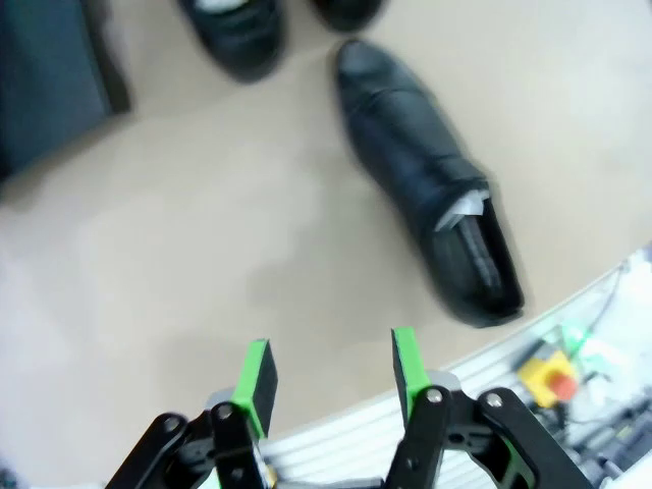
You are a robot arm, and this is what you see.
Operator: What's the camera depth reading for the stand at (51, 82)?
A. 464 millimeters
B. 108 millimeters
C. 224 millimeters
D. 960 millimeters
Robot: C
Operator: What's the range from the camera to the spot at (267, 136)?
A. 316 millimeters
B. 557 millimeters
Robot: A
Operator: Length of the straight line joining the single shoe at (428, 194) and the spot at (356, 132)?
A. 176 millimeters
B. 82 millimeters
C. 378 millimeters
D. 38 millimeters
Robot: B
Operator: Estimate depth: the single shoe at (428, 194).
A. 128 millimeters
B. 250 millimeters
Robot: B
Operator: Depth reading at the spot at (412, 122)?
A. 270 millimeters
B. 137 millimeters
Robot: A
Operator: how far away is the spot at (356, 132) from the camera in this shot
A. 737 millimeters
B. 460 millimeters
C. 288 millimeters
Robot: C
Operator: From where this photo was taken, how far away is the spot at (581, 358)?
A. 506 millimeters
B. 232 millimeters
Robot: A
